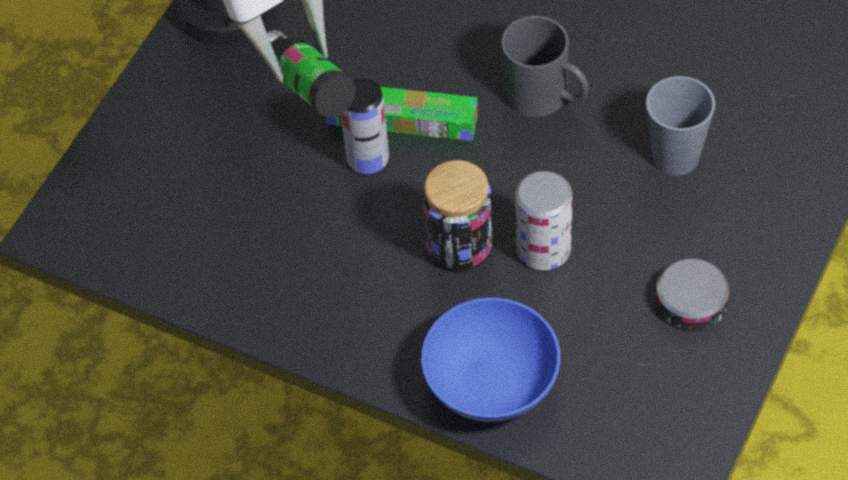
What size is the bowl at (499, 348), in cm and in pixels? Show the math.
True size ≈ 15.4 cm
Edges: (444, 404), (536, 312)
Size in the image = sqrt((536 - 444)^2 + (404 - 312)^2) = 130 px
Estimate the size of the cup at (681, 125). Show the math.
True size ≈ 12.4 cm
Edges: (681, 76), (681, 174)
Size in the image = 174 - 76 = 98 px
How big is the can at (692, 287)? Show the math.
True size ≈ 8.8 cm
Edges: (692, 258), (692, 330)
Size in the image = 330 - 258 = 72 px
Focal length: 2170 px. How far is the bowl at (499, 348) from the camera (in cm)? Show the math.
Distance from the camera = focal length * true size / size in the image = 2170 * 15.4 / 130 = 257.1 cm
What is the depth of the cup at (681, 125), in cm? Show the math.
Distance from the camera = focal length * true size / size in the image = 2170 * 12.4 / 98 = 274.6 cm
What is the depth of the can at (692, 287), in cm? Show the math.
Distance from the camera = focal length * true size / size in the image = 2170 * 8.8 / 72 = 265.2 cm
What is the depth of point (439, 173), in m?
2.56
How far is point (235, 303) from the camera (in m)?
2.62
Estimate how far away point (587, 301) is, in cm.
260.1
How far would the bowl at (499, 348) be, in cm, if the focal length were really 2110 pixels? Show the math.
Distance from the camera = focal length * true size / size in the image = 2110 * 15.4 / 130 = 250.0 cm
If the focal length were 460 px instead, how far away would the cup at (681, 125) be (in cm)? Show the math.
Distance from the camera = focal length * true size / size in the image = 460 * 12.4 / 98 = 58.2 cm
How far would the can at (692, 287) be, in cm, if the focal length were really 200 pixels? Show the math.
Distance from the camera = focal length * true size / size in the image = 200 * 8.8 / 72 = 24.4 cm
